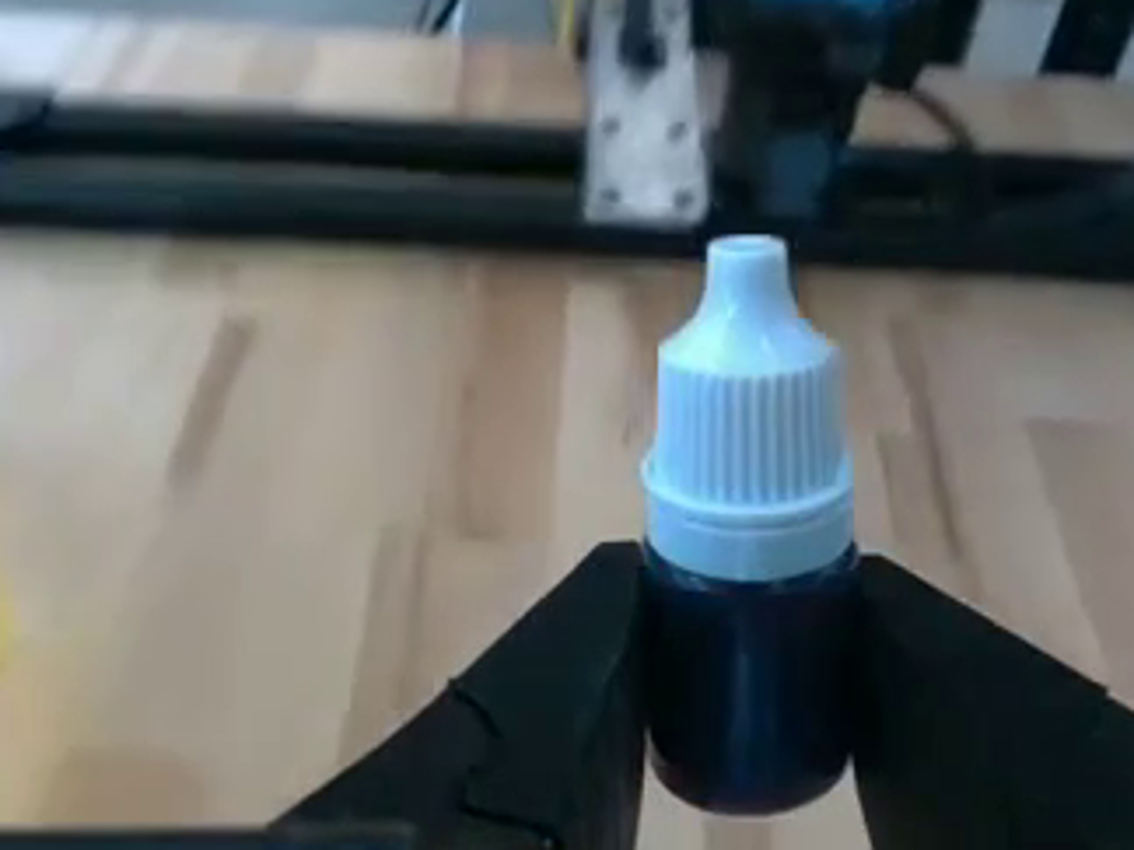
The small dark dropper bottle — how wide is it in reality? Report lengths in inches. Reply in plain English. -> It's about 0.6 inches across.
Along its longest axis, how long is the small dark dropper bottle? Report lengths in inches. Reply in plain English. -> About 1.8 inches.
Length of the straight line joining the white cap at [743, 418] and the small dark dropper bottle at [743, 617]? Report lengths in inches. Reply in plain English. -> They're about 0.6 inches apart.
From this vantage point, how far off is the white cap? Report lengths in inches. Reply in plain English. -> That's 3.3 inches.
